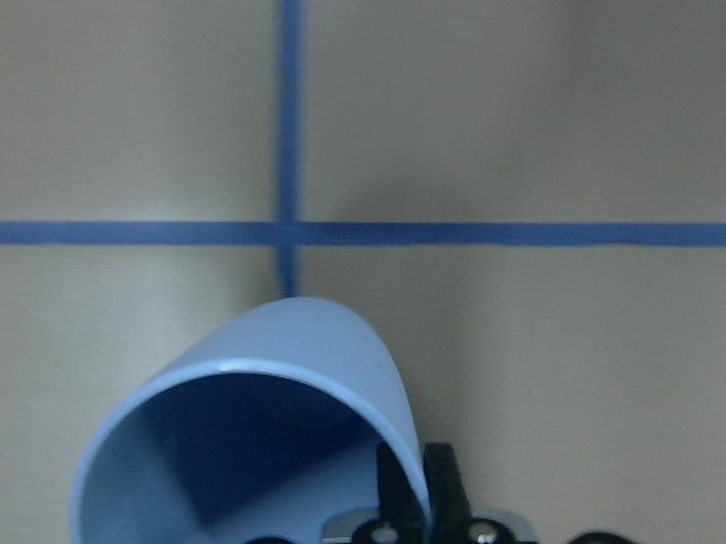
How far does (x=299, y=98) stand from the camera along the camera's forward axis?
0.24 m

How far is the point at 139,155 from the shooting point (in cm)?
24.9

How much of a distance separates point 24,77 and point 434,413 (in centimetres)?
21.5

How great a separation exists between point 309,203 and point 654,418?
0.566 ft

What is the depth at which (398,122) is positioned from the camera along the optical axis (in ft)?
0.81

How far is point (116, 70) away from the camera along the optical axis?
24.3 centimetres

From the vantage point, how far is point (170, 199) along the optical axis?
25.2 centimetres

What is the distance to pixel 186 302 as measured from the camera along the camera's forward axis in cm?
26.1

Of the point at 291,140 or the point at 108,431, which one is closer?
the point at 108,431

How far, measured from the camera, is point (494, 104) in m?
0.24

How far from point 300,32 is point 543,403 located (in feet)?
0.60

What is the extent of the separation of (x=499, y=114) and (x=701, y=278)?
0.354 ft

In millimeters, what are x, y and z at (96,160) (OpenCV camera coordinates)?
(-107, -45, 249)

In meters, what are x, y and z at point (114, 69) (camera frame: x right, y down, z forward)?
(-0.097, -0.080, 0.243)

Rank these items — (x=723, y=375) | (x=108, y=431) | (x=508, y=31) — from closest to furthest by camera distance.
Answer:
(x=108, y=431)
(x=508, y=31)
(x=723, y=375)

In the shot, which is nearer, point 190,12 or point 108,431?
point 108,431

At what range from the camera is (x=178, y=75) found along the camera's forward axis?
0.24m

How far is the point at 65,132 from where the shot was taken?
24.8 cm

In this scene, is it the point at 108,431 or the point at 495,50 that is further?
the point at 495,50

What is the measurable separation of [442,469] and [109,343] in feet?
0.57

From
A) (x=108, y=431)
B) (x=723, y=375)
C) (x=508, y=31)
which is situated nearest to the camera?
(x=108, y=431)

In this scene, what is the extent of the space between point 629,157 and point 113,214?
0.21 metres

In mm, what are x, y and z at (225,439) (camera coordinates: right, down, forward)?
(-45, 55, 207)
